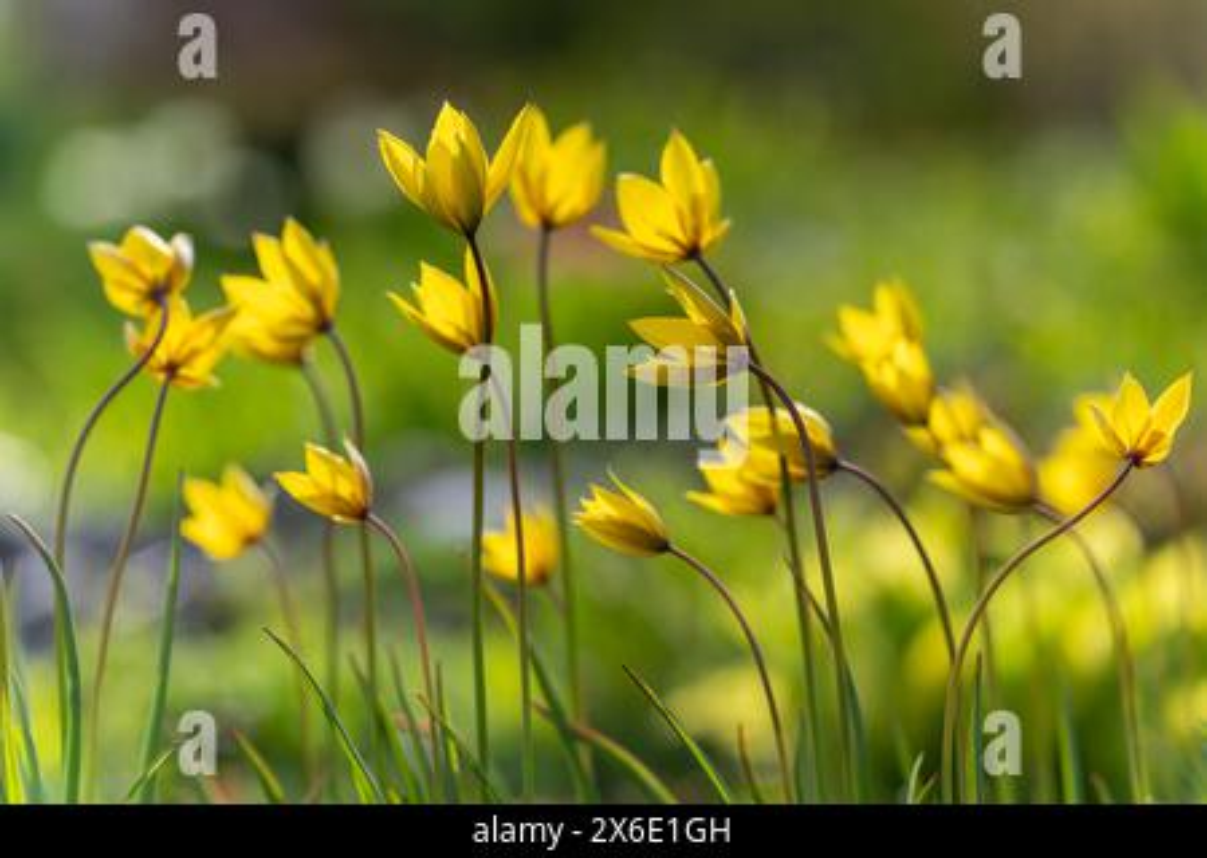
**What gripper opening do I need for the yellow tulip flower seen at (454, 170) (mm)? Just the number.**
45

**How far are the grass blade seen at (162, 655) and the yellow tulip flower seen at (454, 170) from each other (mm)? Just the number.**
222

